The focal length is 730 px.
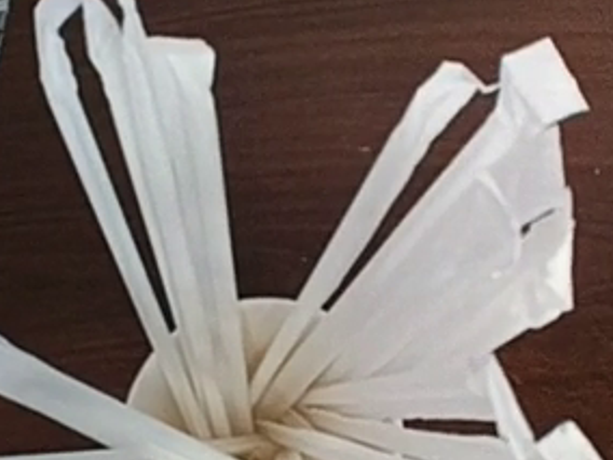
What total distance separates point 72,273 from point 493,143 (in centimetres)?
28.4

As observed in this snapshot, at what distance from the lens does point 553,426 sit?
0.312 m

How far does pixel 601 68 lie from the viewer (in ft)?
1.253

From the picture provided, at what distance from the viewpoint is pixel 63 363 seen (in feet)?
1.114

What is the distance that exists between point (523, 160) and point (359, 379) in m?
0.060

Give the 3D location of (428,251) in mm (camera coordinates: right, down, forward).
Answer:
(22, 4, 131)

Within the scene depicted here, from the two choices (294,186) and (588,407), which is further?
(294,186)

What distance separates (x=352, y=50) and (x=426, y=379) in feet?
0.958

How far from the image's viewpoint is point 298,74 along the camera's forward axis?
39.2 centimetres

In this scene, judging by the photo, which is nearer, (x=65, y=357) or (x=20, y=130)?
(x=65, y=357)

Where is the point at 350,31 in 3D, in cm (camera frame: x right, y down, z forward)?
(2.6, -11.2, 40.1)

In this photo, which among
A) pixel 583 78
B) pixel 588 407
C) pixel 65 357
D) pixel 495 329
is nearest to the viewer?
pixel 495 329

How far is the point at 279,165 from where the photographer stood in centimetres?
37.2

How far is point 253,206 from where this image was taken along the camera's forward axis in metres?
0.364

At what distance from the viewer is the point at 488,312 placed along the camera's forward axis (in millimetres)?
117

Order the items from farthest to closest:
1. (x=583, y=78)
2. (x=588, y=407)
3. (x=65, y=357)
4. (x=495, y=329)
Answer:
1. (x=583, y=78)
2. (x=65, y=357)
3. (x=588, y=407)
4. (x=495, y=329)

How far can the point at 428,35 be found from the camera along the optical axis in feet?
1.301

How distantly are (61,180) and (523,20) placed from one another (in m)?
0.273

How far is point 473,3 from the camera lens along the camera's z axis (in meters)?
0.404

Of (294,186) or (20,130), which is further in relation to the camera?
(20,130)

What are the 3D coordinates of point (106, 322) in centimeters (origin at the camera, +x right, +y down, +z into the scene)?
(-9.9, 4.5, 34.7)

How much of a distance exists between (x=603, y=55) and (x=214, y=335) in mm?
318

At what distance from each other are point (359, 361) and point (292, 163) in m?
0.231
